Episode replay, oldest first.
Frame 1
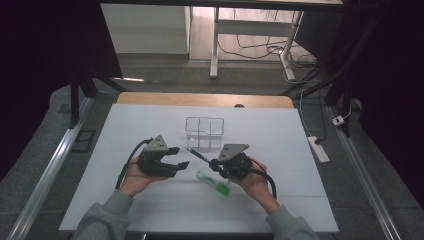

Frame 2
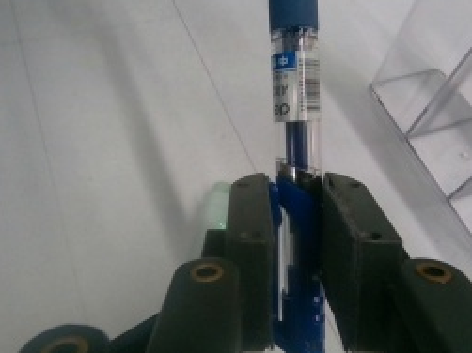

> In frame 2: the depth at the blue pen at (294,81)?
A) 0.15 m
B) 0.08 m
B
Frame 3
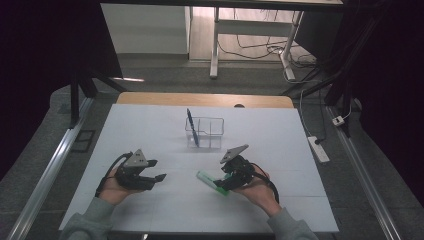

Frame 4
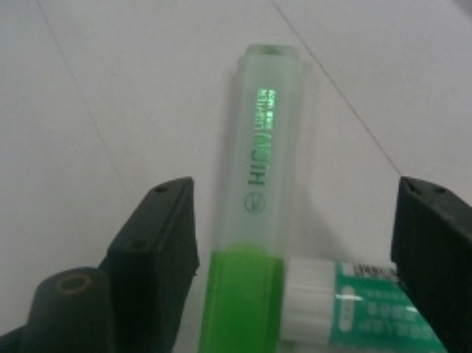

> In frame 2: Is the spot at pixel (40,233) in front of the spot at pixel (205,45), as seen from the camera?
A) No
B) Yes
B
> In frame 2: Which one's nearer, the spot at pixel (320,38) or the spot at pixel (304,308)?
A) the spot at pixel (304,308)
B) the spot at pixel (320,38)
A
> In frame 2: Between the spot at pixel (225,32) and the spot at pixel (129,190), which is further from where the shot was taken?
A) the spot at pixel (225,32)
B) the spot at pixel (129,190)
A
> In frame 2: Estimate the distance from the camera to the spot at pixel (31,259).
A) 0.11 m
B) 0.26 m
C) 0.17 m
C
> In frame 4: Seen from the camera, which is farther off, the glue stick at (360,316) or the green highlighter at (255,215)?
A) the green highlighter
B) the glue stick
A
